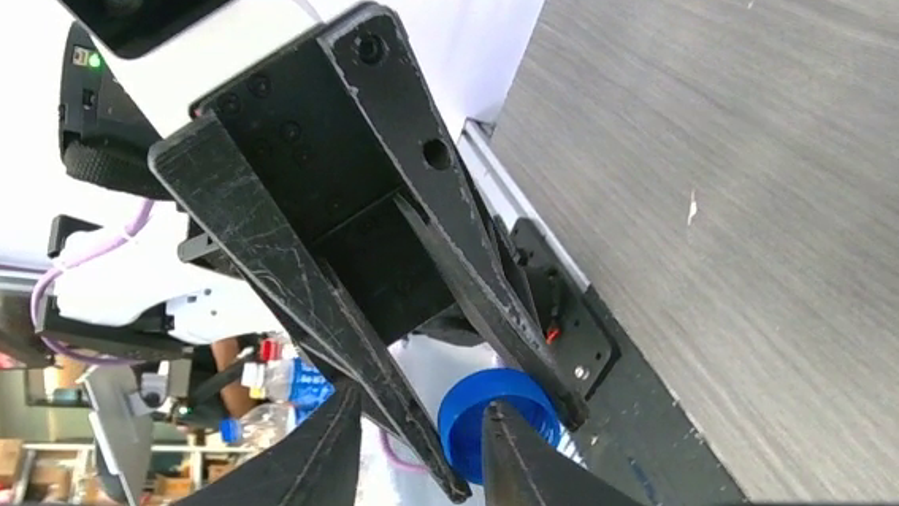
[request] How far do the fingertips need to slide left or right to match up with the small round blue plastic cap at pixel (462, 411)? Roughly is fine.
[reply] Right 1 cm
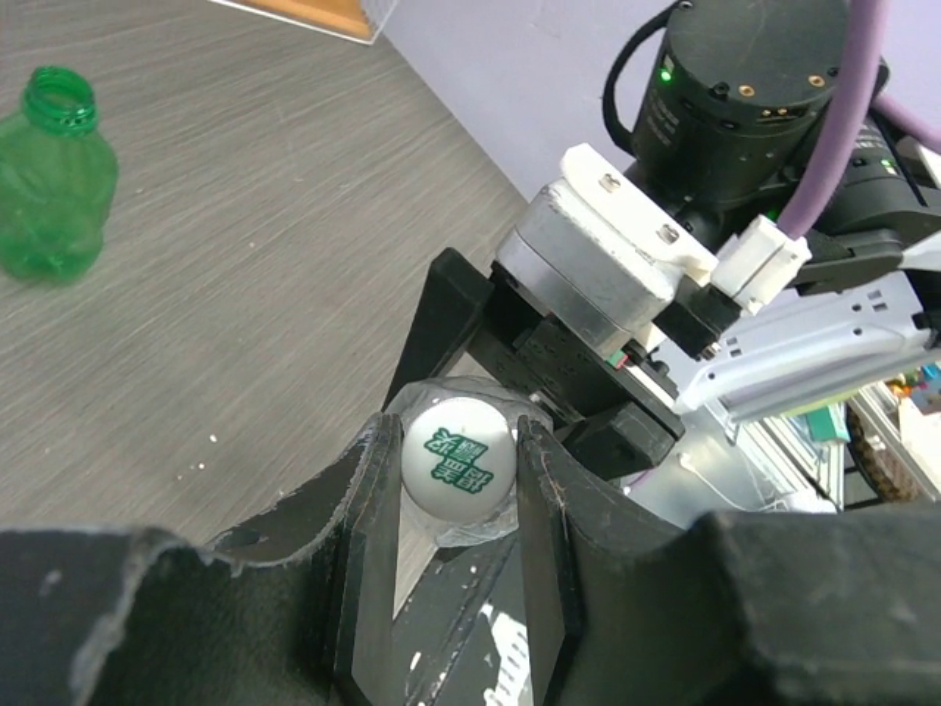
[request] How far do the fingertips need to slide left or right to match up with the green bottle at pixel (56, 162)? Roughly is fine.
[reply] Left 21 cm
